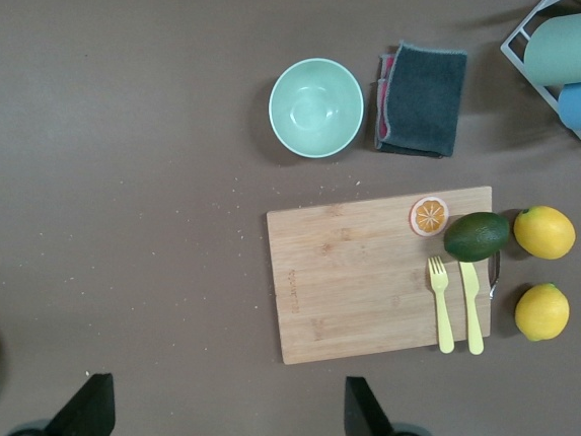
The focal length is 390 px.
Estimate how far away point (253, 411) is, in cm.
63.8
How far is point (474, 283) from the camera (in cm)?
59.1
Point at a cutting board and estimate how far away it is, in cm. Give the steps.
Pixel: (354, 294)
Opposite edges: (378, 199), (395, 349)
Apparent size = √((395 − 378)² + (349 − 199)²) = 151 px
True size ≈ 23.7 cm
Distance = focal length × true size / apparent size = 390 × 23.7 / 151 = 61.2 cm
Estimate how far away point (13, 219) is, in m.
0.557
